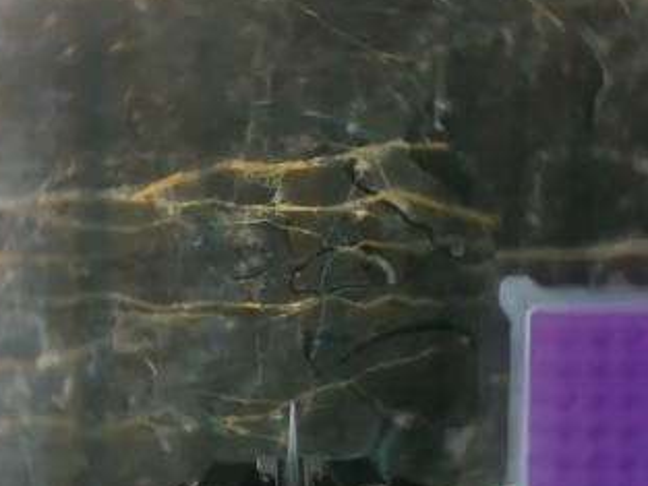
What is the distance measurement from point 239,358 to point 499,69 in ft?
0.409

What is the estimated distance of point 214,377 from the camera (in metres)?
0.307

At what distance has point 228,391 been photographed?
308mm

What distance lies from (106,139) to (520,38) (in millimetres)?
134

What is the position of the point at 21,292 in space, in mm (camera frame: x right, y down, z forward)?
(-98, 16, 302)

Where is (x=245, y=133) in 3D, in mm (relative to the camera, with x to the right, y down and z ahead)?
(-25, -35, 294)

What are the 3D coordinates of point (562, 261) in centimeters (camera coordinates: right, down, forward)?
(7.6, 0.6, 30.2)

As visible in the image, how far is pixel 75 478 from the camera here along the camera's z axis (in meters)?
0.312

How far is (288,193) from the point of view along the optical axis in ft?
0.976

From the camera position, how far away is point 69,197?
29.7 centimetres

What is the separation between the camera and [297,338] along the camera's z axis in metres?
0.305

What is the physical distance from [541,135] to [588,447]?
96mm

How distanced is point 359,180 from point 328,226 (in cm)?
1.8

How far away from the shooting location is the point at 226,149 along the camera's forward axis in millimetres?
295

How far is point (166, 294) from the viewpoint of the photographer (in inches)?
11.90

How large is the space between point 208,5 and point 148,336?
10.8 cm

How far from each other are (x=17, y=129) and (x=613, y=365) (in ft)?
0.632

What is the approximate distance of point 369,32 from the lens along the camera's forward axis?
29.0 centimetres
